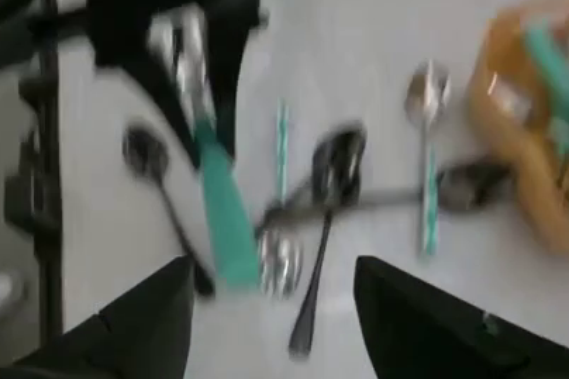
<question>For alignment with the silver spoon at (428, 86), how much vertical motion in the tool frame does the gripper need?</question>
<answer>0.3 cm up</answer>
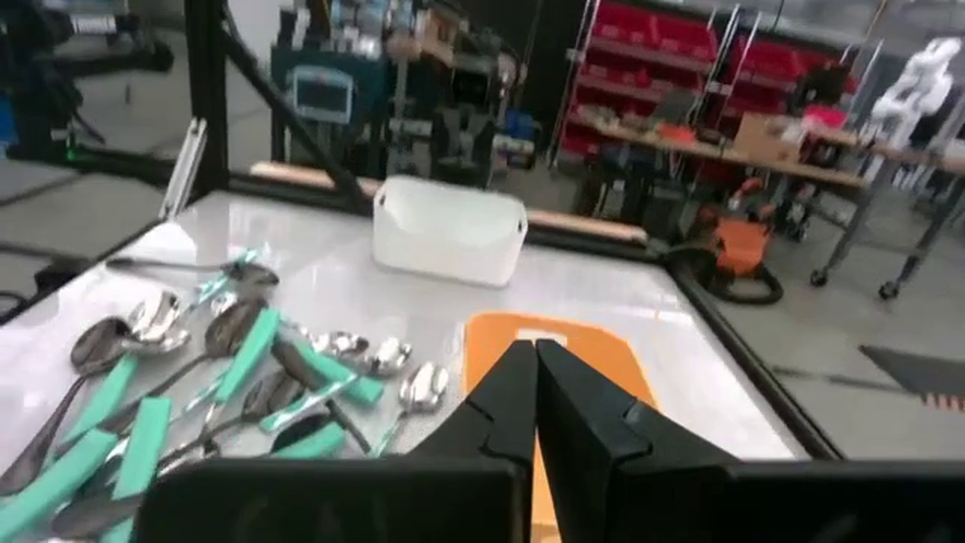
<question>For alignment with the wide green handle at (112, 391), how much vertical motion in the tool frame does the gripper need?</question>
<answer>14.5 cm down</answer>
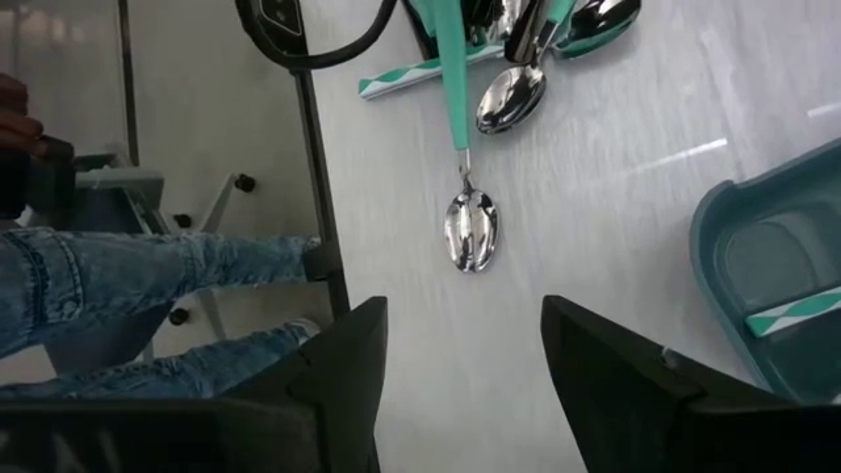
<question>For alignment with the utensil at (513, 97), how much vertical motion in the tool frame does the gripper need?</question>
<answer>4.5 cm up</answer>
